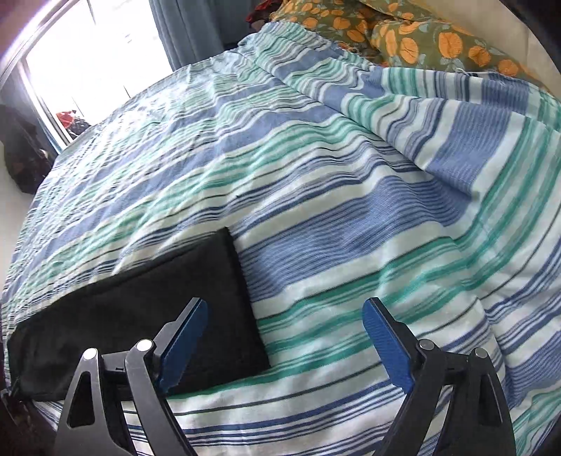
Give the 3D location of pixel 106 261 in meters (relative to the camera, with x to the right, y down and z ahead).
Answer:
(-0.243, 0.030, 0.225)

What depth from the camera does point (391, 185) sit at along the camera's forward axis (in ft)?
0.57

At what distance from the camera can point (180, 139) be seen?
360 millimetres

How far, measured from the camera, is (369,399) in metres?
0.10

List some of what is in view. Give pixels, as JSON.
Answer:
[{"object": "orange-flowered quilt", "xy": [403, 39]}]

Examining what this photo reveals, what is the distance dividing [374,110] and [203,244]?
0.25m

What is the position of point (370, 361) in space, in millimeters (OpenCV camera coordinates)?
(57, 78, 116)

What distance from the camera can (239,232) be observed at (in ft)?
0.67

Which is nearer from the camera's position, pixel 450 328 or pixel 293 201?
pixel 450 328

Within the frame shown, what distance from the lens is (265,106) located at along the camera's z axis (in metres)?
0.33

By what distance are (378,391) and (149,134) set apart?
644 mm

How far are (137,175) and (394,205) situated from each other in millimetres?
412

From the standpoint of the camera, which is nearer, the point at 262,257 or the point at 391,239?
the point at 391,239

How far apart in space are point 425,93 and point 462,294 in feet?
0.71

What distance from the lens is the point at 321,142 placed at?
237 millimetres

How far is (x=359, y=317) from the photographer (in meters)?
0.14

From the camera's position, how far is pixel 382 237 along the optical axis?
15.4cm

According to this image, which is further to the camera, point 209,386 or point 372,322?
point 209,386
